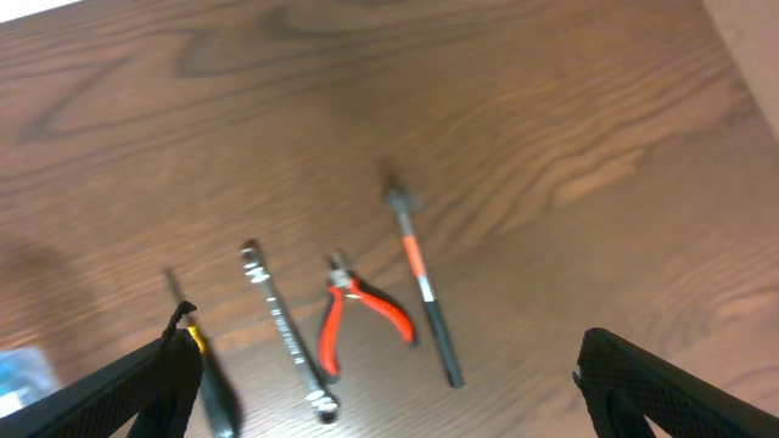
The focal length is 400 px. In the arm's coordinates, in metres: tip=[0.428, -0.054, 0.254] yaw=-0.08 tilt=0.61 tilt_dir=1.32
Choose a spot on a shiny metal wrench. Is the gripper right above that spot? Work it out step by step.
Shiny metal wrench: pixel (323, 400)
Spot straight below the gripper: (350, 307)
Error right in the image ≈ -0.022 m
Error up in the image ≈ -0.080 m
Image right, in the arm's axes = (cos(yaw), sin(yaw)) = (cos(-0.08), sin(-0.08)) = (0.997, -0.080)
Image up, in the arm's axes = (-sin(yaw), cos(yaw)) = (0.080, 0.997)
Move = error right × image right + error up × image up = -0.022 × (0.997, -0.080) + (-0.080) × (0.080, 0.997) = (-0.028, -0.078) m
New position = tip + move = (0.428, -0.054) + (-0.028, -0.078) = (0.400, -0.132) m
Length of the move = √((-0.028)² + (-0.078)²) = 0.083 m
Lined up (within 0.02 m)? 0.083 ≥ 0.02, so no
